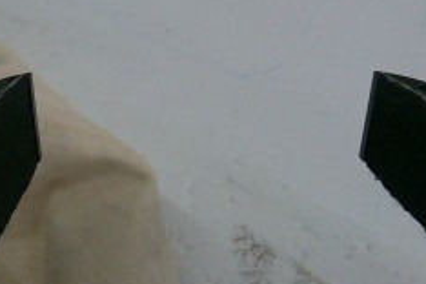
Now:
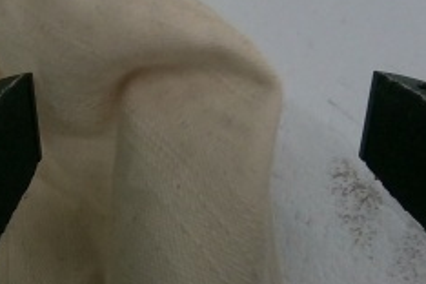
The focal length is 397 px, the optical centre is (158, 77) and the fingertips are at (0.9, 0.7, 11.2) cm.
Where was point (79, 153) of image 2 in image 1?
[20, 251]
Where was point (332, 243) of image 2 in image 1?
out of view
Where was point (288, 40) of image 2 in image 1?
[193, 132]
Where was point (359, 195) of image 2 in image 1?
[256, 254]
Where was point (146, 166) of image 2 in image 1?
[61, 251]
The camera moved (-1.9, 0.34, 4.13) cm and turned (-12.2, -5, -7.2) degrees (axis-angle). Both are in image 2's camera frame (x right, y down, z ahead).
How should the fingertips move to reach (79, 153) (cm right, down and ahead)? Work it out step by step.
Same point in image 1: (20, 251)
Lens distortion: small
Corrected for the turn = (20, 251) rotated by (12.2, 5, 7.2) degrees = (51, 140)
Parallax in x = 51 - 79 = -28 px
Pixels from centre = 51 - 158 = -107 px
Depth = (focal length · move right - pixels from centre · move ahead) / parallax = (397 · (-1.9) - (-107) · 4.13) / (-28) = (-754.3 - (-441.91)) / (-28) = -312.39 / (-28) = 11.2 cm
Right of the camera = (x - centre x) · depth / focal length = (79 - 158) · 11.2 / 397 = -2.2 cm
Down from the camera = (y - centre y) · depth / focal length = (153 - 77) · 11.2 / 397 = 2.1 cm
From the fingertips = (right, down, depth) - fingertips = (-2.2, 2.1, 11.2) - (0.9, 0.7, 11.2) = (-3.1, 1.4, 0.0) cm
Would the fingertips close on that exact spot? maybe
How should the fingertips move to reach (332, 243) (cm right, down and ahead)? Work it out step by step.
Same point in image 1: out of view, so can't triangulate
Estimated depth ≈ 12.4 cm
Right of the camera = (x - centre x) · depth / focal length = (332 - 158) · 12.4 / 397 = 5.4 cm
Down from the camera = (y - centre y) · depth / focal length = (243 - 77) · 12.4 / 397 = 5.2 cm
From the fingertips = (right, down, depth) - fingertips = (5.4, 5.2, 12.4) - (0.9, 0.7, 11.2) = (4.5, 4.5, 1.2) cm
Would the fingertips close on that exact spot? no
